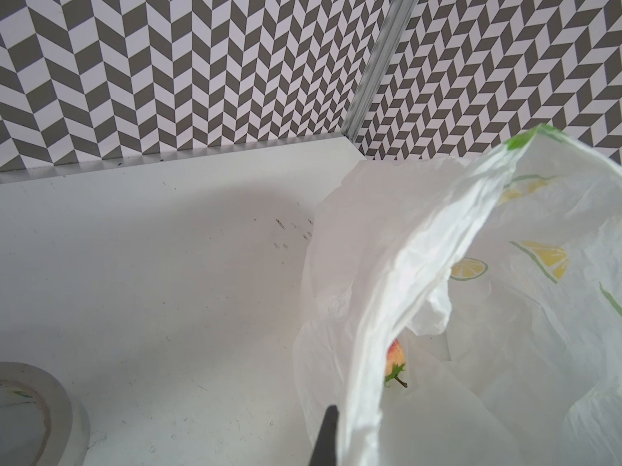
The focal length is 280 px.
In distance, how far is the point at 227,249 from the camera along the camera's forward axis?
1.229 ft

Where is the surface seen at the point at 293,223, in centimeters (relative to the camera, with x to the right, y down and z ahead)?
(-2.4, -1.2, 44.7)

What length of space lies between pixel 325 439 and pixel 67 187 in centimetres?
41.9

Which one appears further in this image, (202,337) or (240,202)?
(240,202)

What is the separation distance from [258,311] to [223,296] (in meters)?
0.044

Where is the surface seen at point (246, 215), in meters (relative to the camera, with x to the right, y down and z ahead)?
(-0.092, -0.021, 0.420)

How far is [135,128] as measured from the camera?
1.318ft

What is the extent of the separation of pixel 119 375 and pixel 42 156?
0.269m

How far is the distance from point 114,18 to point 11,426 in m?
0.360

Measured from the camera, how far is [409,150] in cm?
62.9

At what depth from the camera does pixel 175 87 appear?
1.315 feet

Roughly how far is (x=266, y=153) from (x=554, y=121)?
1.592 ft

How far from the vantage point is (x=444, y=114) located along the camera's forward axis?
0.557 meters

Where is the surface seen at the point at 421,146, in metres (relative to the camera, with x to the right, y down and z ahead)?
(0.246, -0.175, 0.608)

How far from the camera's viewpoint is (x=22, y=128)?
33.1 centimetres

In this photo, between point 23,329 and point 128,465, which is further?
point 23,329

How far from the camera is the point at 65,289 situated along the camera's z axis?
0.283m

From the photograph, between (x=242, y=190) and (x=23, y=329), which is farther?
(x=242, y=190)

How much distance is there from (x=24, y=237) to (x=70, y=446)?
21.7 centimetres

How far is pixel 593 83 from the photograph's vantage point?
404mm

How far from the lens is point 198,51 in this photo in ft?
1.282

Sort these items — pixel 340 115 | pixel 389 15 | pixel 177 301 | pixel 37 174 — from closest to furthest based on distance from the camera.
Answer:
pixel 177 301 → pixel 37 174 → pixel 389 15 → pixel 340 115

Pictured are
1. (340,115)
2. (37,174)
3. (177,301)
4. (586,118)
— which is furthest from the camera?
(340,115)
